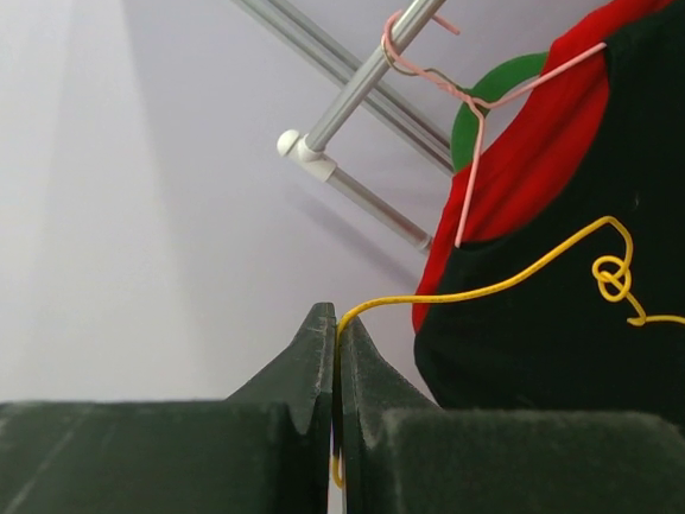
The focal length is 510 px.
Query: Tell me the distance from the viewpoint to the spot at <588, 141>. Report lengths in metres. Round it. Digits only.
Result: 0.41
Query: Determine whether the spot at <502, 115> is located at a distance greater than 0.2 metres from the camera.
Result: yes
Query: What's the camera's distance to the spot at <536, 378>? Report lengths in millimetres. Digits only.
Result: 453
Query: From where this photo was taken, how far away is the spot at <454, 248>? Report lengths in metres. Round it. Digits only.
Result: 0.43
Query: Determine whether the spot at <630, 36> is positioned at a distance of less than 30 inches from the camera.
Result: yes
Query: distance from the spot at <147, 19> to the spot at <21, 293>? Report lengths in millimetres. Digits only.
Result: 338
